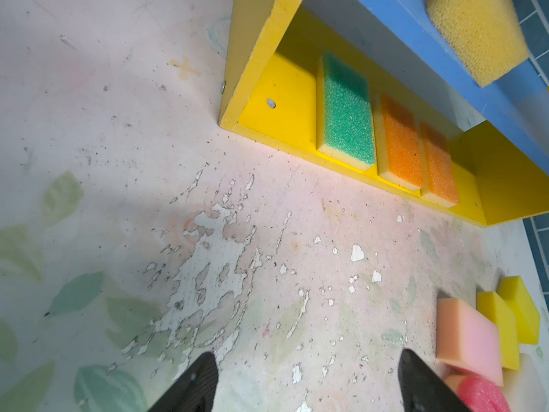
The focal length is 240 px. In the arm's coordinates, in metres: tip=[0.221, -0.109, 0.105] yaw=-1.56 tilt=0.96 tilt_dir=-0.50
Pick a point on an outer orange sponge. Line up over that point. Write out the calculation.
Outer orange sponge: pixel (399, 157)
Spot straight below the gripper: (221, 340)
Error right in the image ≈ 0.189 m
Error up in the image ≈ 0.186 m
Image right, in the arm's axes = (cos(yaw), sin(yaw)) = (cos(-1.56), sin(-1.56)) = (0.011, -1.000)
Image up, in the arm's axes = (-sin(yaw), cos(yaw)) = (1.000, 0.011)
Move = error right × image right + error up × image up = 0.189 × (0.011, -1.000) + 0.186 × (1.000, 0.011) = (0.188, -0.187) m
Goal = tip + move = (0.221, -0.109) + (0.188, -0.187) = (0.409, -0.296) m
Length of the move = √(0.188² + (-0.187)²) = 0.265 m
Lined up already (within 0.02 m)? 0.265 ≥ 0.02, so no
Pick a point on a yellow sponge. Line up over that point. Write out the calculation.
Yellow sponge: pixel (471, 13)
Spot straight below the gripper: (221, 340)
Error right in the image ≈ 0.077 m
Error up in the image ≈ 0.171 m
Image right, in the arm's axes = (cos(yaw), sin(yaw)) = (cos(-1.56), sin(-1.56)) = (0.011, -1.000)
Image up, in the arm's axes = (-sin(yaw), cos(yaw)) = (1.000, 0.011)
Move = error right × image right + error up × image up = 0.077 × (0.011, -1.000) + 0.171 × (1.000, 0.011) = (0.172, -0.075) m
Goal = tip + move = (0.221, -0.109) + (0.172, -0.075) = (0.393, -0.184) m
Length of the move = √(0.172² + (-0.075)²) = 0.188 m
Lined up already (within 0.02 m)? 0.188 ≥ 0.02, so no
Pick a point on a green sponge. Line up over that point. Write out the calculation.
Green sponge: pixel (344, 108)
Spot straight below the gripper: (221, 340)
Error right in the image ≈ 0.098 m
Error up in the image ≈ 0.211 m
Image right, in the arm's axes = (cos(yaw), sin(yaw)) = (cos(-1.56), sin(-1.56)) = (0.011, -1.000)
Image up, in the arm's axes = (-sin(yaw), cos(yaw)) = (1.000, 0.011)
Move = error right × image right + error up × image up = 0.098 × (0.011, -1.000) + 0.211 × (1.000, 0.011) = (0.212, -0.096) m
Goal = tip + move = (0.221, -0.109) + (0.212, -0.096) = (0.433, -0.205) m
Length of the move = √(0.212² + (-0.096)²) = 0.233 m
Lined up already (within 0.02 m)? 0.233 ≥ 0.02, so no
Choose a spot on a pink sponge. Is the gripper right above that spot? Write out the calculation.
Pink sponge: pixel (466, 333)
Spot straight below the gripper: (221, 340)
Error right in the image ≈ 0.287 m
Error up in the image ≈ -0.008 m (measured parallel to the ground, though from here the point appears above the landing spot)
Image right, in the arm's axes = (cos(yaw), sin(yaw)) = (cos(-1.56), sin(-1.56)) = (0.011, -1.000)
Image up, in the arm's axes = (-sin(yaw), cos(yaw)) = (1.000, 0.011)
Move = error right × image right + error up × image up = 0.287 × (0.011, -1.000) + (-0.008) × (1.000, 0.011) = (-0.005, -0.287) m
Goal = tip + move = (0.221, -0.109) + (-0.005, -0.287) = (0.216, -0.396) m
Length of the move = √((-0.005)² + (-0.287)²) = 0.287 m
Lined up (within 0.02 m)? 0.287 ≥ 0.02, so no
